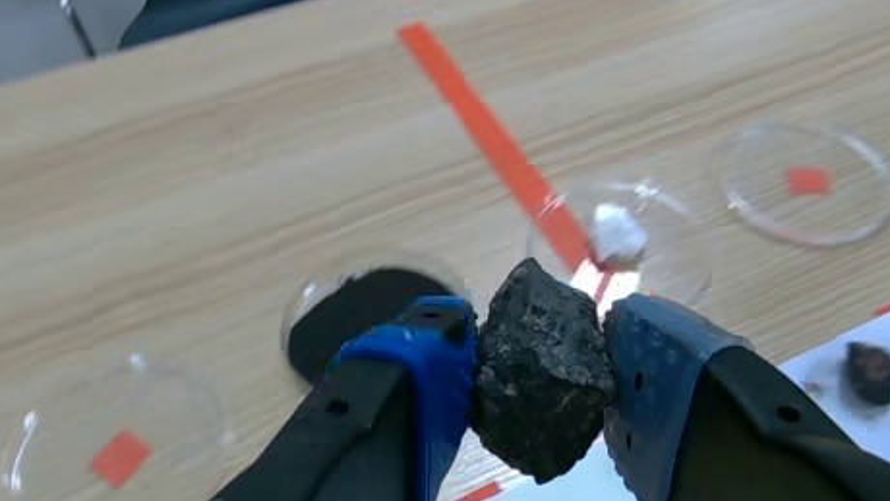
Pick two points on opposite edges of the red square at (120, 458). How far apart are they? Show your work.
True size ≈ 2.1 cm
Edge pixels: (101, 478), (139, 440)
Size in the image = √((139 - 101)² + (478 - 440)²) = 54 px
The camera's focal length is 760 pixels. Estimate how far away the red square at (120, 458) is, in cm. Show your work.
Distance = focal length × true size / size in the image = 760 × 2.1 / 54 = 29.6 cm
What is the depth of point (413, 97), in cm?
46.0
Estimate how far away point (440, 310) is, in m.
0.128
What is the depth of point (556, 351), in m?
0.122
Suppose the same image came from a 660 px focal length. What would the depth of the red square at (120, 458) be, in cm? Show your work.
Distance = focal length × true size / size in the image = 660 × 2.1 / 54 = 25.7 cm
